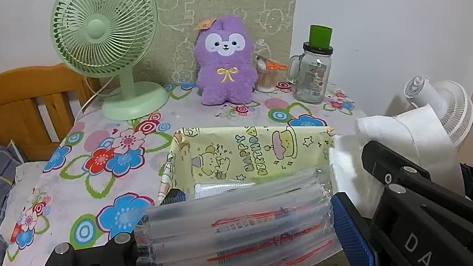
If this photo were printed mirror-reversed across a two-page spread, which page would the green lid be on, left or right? left
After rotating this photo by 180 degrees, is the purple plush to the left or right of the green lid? right
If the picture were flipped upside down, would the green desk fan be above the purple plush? no
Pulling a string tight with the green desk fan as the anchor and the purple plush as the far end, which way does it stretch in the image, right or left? right
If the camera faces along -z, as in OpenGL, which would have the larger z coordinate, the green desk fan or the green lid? the green desk fan
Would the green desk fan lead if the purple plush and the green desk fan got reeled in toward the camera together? yes
